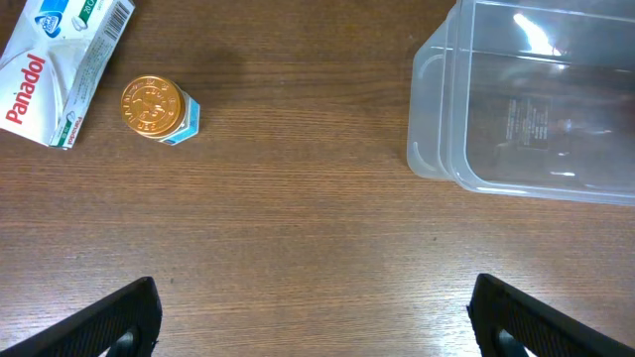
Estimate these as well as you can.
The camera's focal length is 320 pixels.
Right now, the white Panadol box at pixel 66,33 is 25.2 cm from the gripper tips.
